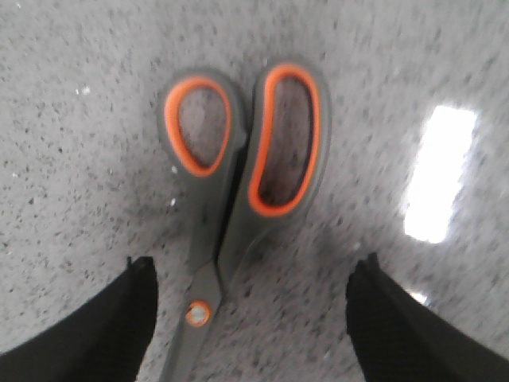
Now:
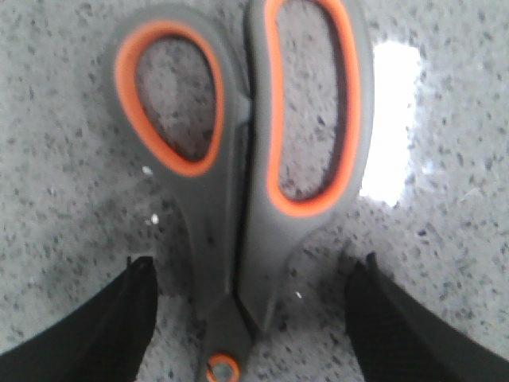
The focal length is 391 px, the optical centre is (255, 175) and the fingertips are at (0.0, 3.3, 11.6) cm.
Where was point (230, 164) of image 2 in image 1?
[226, 173]
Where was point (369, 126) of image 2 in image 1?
[323, 163]
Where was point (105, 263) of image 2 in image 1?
[135, 225]
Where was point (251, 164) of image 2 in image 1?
[241, 175]
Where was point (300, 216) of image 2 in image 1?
[266, 215]
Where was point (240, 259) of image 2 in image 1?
[223, 237]
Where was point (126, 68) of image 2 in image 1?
[173, 102]
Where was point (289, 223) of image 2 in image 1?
[259, 218]
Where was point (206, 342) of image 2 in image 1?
[190, 292]
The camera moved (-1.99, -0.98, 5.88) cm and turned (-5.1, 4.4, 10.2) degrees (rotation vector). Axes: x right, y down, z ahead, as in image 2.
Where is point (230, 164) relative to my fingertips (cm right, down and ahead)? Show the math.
Match in image 1: (226, 173)
Lens distortion: small
Corrected for the turn = (226, 173) rotated by (5.1, -4.4, -10.2) degrees = (193, 146)
Disparity in x = 193 − 230 = -37 px
Pixels from centre = 193 − 255 = -62 px
Depth = (focal length × move right − pixels from centre × move ahead) / disparity = (391 × (-1.99) − (-62) × 5.88) / (-37) = (-778.09 − (-364.56)) / (-37) = -413.53 / (-37) = 11.2 cm
Right of the camera = (x − centre x) × depth / focal length = (230 − 255) × 11.2 / 391 = -0.7 cm
Down from the camera = (y − centre y) × depth / focal length = (164 − 175) × 11.2 / 391 = -0.3 cm
From the fingertips = (right, down, depth) − fingertips = (-0.7, -0.3, 11.2) − (0.0, 3.3, 11.6) = (-0.7, -3.6, -0.4) cm
If I closed now, would that point be between the fingertips? no
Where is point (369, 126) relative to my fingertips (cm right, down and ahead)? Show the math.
Match in image 1: (323, 163)
Lens distortion: small
Corrected for the turn = (323, 163) rotated by (5.1, -4.4, -10.2) degrees = (287, 119)
Disparity in x = 287 − 369 = -82 px
Pixels from centre = 287 − 255 = 32 px
Depth = (focal length × move right − pixels from centre × move ahead) / disparity = (391 × (-1.99) − 32 × 5.88) / (-82) = (-778.09 − 188.16) / (-82) = -966.25 / (-82) = 11.8 cm
Right of the camera = (x − centre x) × depth / focal length = (369 − 255) × 11.8 / 391 = 3.4 cm
Down from the camera = (y − centre y) × depth / focal length = (126 − 175) × 11.8 / 391 = -1.5 cm
From the fingertips = (right, down, depth) − fingertips = (3.4, -1.5, 11.8) − (0.0, 3.3, 11.6) = (3.4, -4.8, 0.2) cm
If I closed now, would that point be between the fingertips? no
